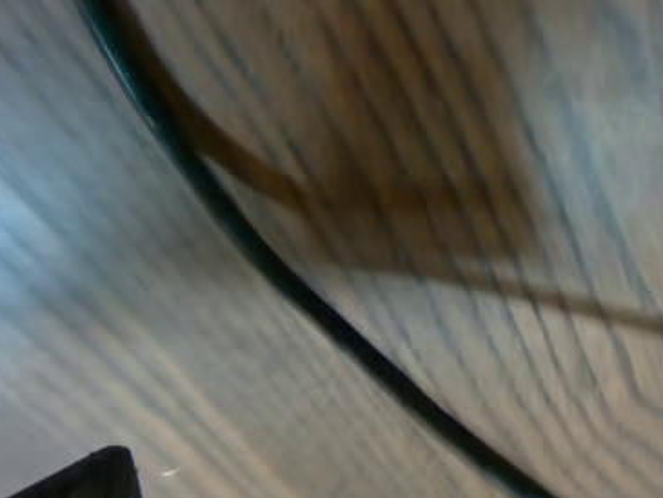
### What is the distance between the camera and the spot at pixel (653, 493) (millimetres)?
Roughly 169 millimetres.

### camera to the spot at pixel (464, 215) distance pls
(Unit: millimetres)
Roughly 128 millimetres.

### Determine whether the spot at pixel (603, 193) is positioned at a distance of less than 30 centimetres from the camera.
Yes.

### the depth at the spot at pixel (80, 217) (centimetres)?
Roughly 13.1 centimetres.

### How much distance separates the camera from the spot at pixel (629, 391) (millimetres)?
Roughly 150 millimetres.

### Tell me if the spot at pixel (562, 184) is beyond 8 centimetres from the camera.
Yes.

